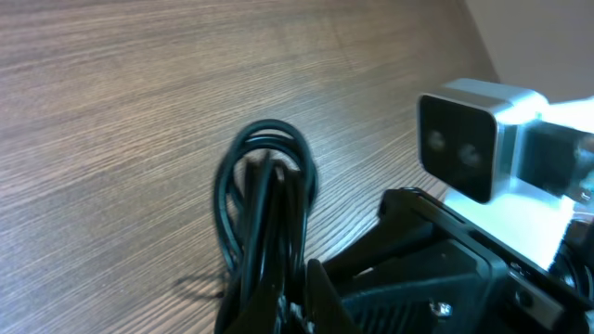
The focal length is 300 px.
Input: Please verify whether the lens is less than 0.1 metres from the spot at (121, 314).
Output: No.
Input: Please report the distance between the lens and the spot at (146, 320).
Output: 0.266 metres.
Input: How far does the camera sit from the spot at (270, 311)?
Output: 0.062 metres.
